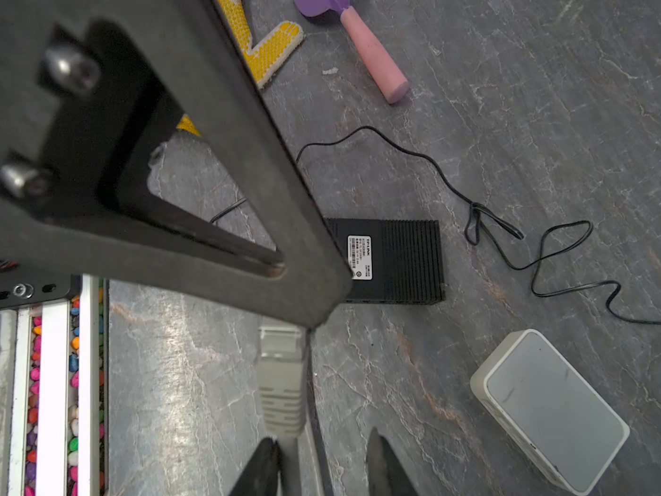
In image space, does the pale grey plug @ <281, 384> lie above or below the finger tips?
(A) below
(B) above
B

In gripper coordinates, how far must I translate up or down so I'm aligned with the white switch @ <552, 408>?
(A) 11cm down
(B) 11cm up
A

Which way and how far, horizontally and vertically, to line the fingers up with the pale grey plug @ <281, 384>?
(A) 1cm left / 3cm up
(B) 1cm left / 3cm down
A

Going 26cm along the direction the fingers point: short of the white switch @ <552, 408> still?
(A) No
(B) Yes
A

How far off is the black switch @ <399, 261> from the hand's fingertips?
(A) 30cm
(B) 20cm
B

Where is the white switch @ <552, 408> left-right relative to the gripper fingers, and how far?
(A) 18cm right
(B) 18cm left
A

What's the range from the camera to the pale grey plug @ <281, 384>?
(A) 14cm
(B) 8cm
B

